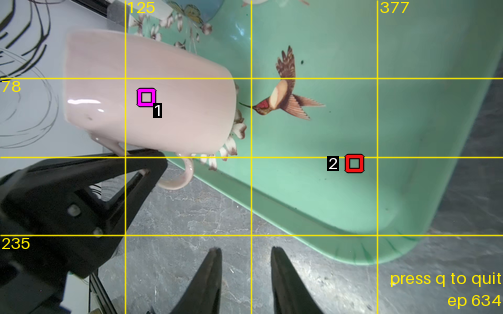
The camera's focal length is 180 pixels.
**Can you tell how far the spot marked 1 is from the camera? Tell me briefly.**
It's about 0.111 metres away.

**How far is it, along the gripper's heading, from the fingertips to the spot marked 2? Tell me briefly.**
0.049 metres forward.

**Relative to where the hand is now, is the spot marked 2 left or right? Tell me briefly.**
Right, as far as I can tell.

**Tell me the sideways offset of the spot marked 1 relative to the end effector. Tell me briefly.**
Probably 0.064 metres left.

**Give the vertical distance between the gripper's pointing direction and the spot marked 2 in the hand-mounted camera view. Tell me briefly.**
Around 0.027 metres up, I think.

